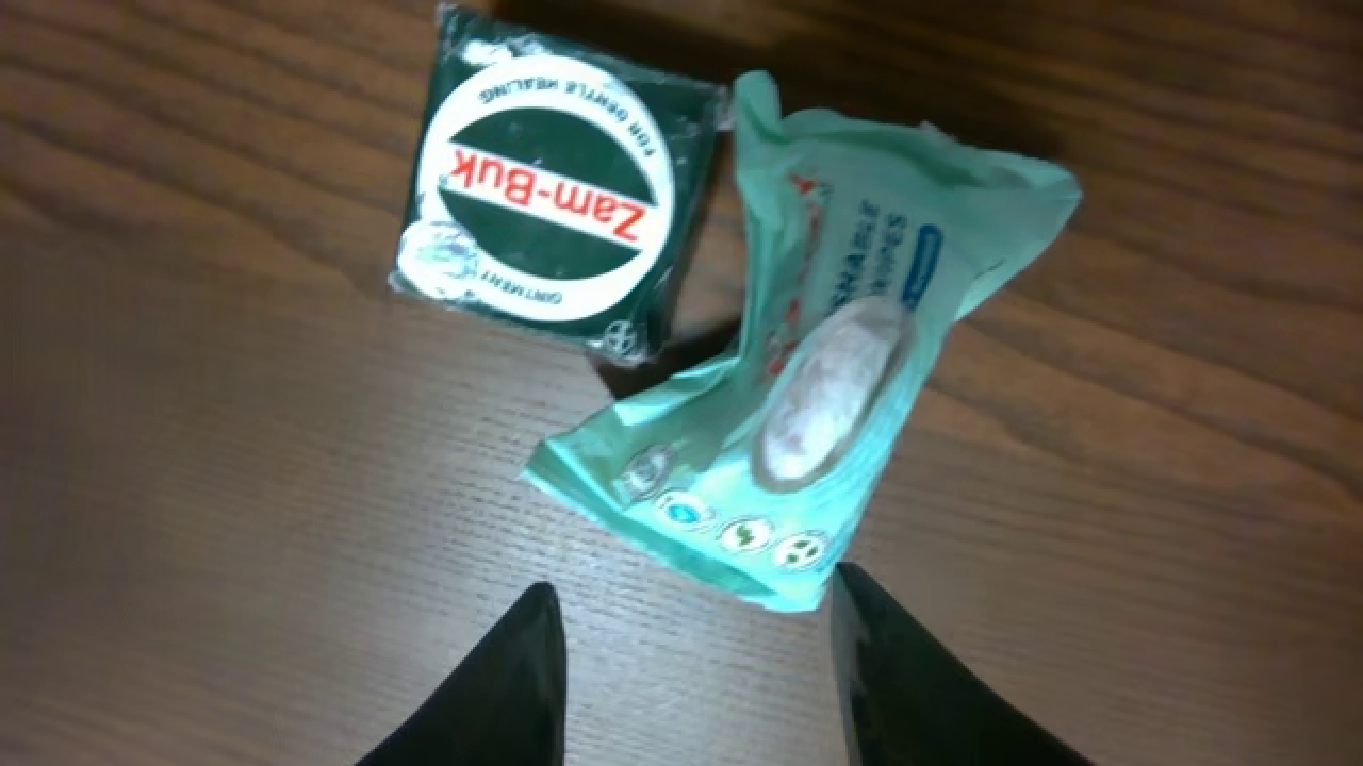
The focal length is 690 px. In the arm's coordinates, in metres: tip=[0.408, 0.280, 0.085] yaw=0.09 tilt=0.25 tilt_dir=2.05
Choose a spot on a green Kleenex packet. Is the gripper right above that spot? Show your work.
Green Kleenex packet: pixel (727, 467)
Going straight down, the gripper lands at: (699, 496)
Offset right in the picture ≈ 0.006 m
Offset up in the picture ≈ 0.007 m
Picture right, in the arm's axes = (cos(yaw), sin(yaw)) = (cos(0.09), sin(0.09)) = (0.996, 0.090)
Picture up, in the arm's axes = (-sin(yaw), cos(yaw)) = (-0.090, 0.996)
Move = offset right × picture right + offset up × picture up = 0.006 × (0.996, 0.090) + 0.007 × (-0.090, 0.996) = (0.005, 0.008) m
New position = tip + move = (0.408, 0.280) + (0.005, 0.008) = (0.413, 0.288) m
Length of the move = √(0.005² + 0.008²) = 0.009 m
Lined up (within 0.02 m)? 0.009 < 0.02, so yes
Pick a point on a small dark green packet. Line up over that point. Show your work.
Small dark green packet: pixel (565, 147)
Going straight down, the gripper lands at: (699, 496)
Offset right in the picture ≈ -0.030 m
Offset up in the picture ≈ 0.072 m
Picture right, in the arm's axes = (cos(yaw), sin(yaw)) = (cos(0.09), sin(0.09)) = (0.996, 0.090)
Picture up, in the arm's axes = (-sin(yaw), cos(yaw)) = (-0.090, 0.996)
Move = offset right × picture right + offset up × picture up = -0.030 × (0.996, 0.090) + 0.072 × (-0.090, 0.996) = (-0.036, 0.069) m
New position = tip + move = (0.408, 0.280) + (-0.036, 0.069) = (0.372, 0.349) m
Length of the move = √((-0.036)² + 0.069²) = 0.078 m
Lined up before the move (within 0.02 m)? 0.078 ≥ 0.02, so no
